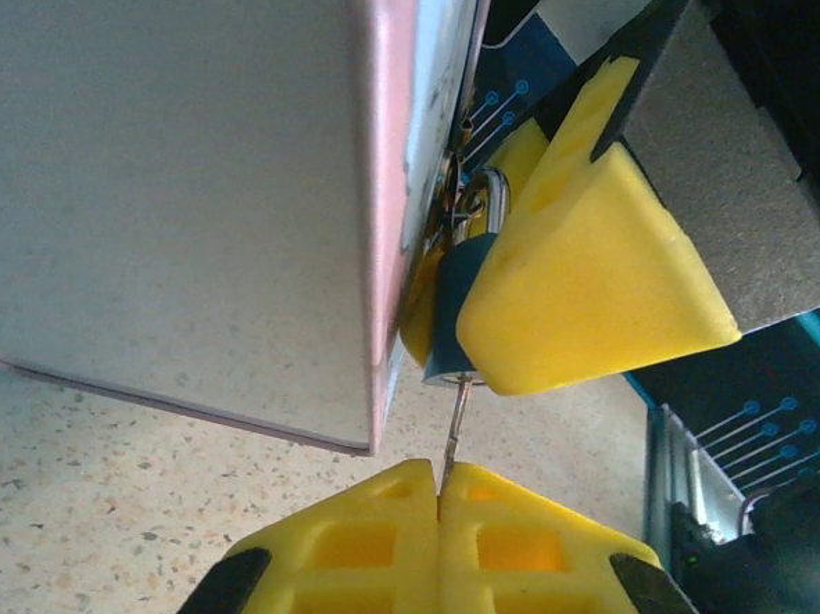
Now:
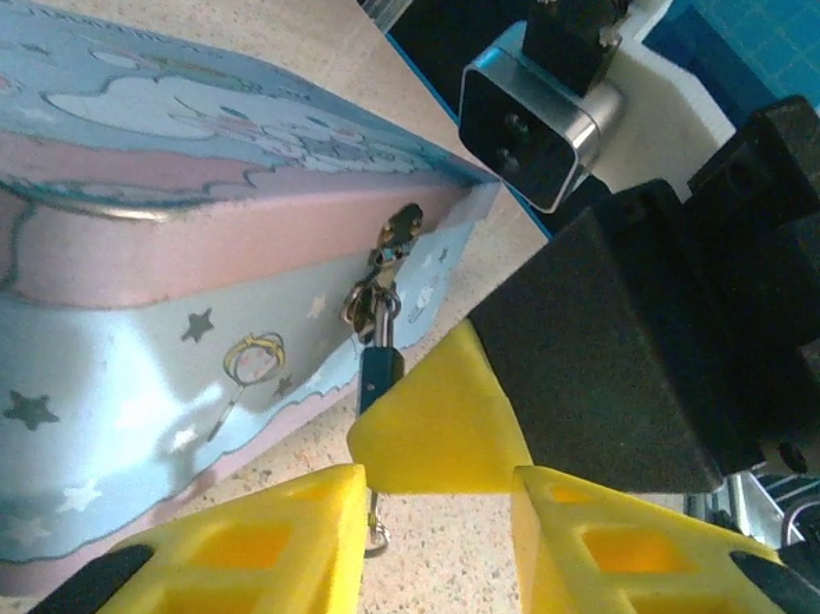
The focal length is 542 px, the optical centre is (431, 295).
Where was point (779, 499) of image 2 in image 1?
[737, 476]
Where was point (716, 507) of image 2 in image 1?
[674, 497]
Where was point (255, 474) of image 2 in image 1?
hidden
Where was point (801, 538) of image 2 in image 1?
[751, 527]
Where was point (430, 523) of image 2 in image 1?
hidden
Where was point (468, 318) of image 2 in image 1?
moved
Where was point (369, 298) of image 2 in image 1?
moved
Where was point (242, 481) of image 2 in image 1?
hidden
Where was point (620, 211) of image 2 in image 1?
moved
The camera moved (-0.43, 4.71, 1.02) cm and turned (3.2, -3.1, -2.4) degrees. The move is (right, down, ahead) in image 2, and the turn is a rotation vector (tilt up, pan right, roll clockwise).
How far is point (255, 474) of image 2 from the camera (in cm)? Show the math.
In image 1: hidden, so can't triangulate
Depth by eye ≈ 19.4 cm
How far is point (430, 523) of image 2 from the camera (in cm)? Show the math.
In image 1: hidden, so can't triangulate
Depth by eye ≈ 24.0 cm
